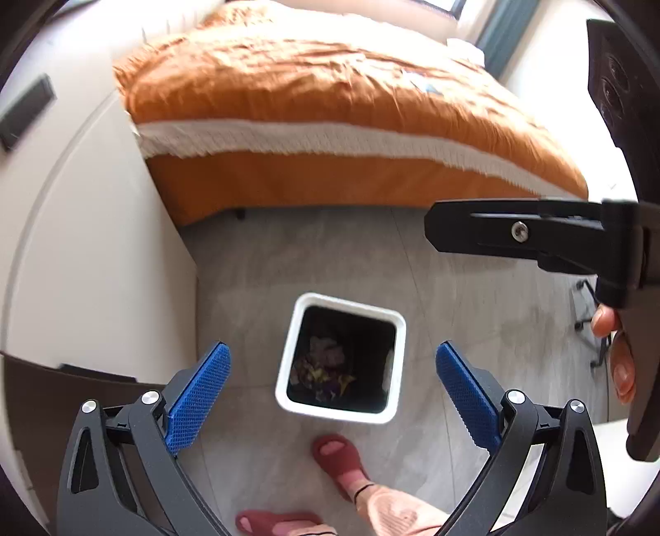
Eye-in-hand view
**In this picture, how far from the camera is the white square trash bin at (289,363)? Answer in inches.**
15.6 in

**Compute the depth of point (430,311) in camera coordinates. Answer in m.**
0.817 m

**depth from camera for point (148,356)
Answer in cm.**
30.4 cm

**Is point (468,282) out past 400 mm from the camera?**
yes

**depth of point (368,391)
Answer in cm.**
52.6 cm

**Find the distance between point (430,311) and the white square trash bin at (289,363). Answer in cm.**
58.7 cm

